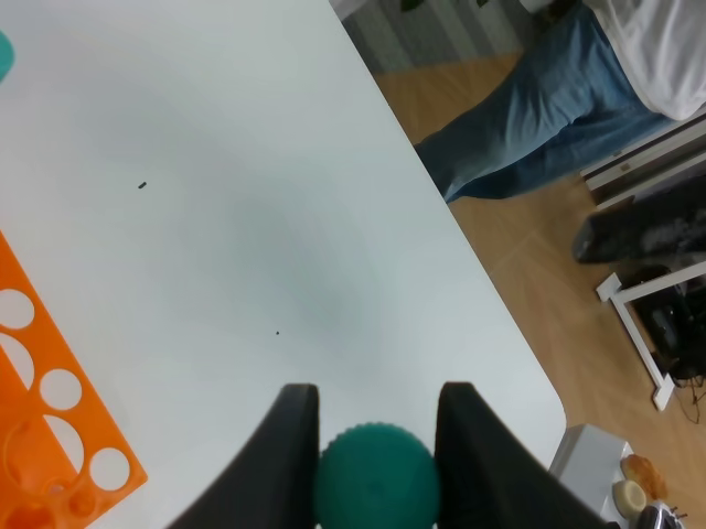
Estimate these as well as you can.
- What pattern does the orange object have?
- Round holes
- Estimate how far the point at (339, 310) lies from the point at (125, 247) in the physical scene.
- 15.1 centimetres
- Checking: how far is the point seen at (375, 483) from the point at (608, 81)?
- 96.6 centimetres
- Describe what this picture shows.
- A dark two-fingered gripper has a green rounded object between its fingers over a white table with an orange holed piece on it, while a person in jeans is nearby above a wood-look floor.
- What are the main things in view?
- Gripper, green rounded object, orange holed piece, white table, person's legs
- What's the depth of the point seen at (375, 483) in this frame?
- 9.2 centimetres
